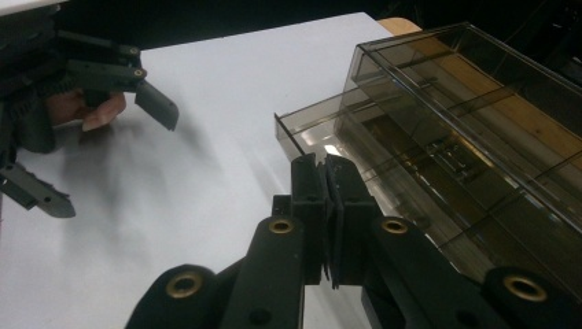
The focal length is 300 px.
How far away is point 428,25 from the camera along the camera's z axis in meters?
1.331

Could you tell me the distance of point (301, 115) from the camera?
10.14 inches

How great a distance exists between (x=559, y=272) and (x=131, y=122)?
14.08 inches

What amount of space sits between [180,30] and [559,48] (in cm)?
146.7

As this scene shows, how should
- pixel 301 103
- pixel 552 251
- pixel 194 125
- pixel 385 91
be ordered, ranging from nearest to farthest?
pixel 552 251
pixel 385 91
pixel 194 125
pixel 301 103

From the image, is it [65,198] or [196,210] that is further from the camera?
[196,210]

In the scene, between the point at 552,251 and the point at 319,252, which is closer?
the point at 319,252

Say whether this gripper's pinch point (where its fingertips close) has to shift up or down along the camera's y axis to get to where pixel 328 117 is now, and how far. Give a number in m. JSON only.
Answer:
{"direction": "up", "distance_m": 0.051}

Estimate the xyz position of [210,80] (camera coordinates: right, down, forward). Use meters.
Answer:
(-0.097, -0.102, 0.362)

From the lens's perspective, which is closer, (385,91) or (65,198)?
(65,198)

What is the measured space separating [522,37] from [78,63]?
60.20 inches

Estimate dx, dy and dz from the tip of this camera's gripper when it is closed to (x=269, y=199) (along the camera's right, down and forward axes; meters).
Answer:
(-0.027, 0.025, 0.152)

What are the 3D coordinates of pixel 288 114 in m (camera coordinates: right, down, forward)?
(-0.001, -0.041, 0.249)

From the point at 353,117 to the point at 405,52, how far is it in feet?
0.239

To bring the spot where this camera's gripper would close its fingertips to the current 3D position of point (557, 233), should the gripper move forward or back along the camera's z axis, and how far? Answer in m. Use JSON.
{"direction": "forward", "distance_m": 0.043}

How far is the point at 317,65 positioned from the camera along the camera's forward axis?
40.1 centimetres

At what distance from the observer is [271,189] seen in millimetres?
270

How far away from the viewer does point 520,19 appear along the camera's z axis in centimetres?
115.0

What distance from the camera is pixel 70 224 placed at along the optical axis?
0.774 feet

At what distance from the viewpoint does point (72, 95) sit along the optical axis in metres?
0.251

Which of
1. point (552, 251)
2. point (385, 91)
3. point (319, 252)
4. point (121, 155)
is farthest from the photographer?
point (121, 155)

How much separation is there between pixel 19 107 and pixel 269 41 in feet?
1.025

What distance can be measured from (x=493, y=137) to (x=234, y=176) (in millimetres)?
241

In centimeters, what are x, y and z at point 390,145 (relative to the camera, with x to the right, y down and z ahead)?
(8.2, -1.5, 24.4)

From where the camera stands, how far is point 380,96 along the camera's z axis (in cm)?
23.9

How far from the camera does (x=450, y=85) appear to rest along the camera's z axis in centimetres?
31.2

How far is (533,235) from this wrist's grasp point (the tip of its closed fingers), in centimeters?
14.2
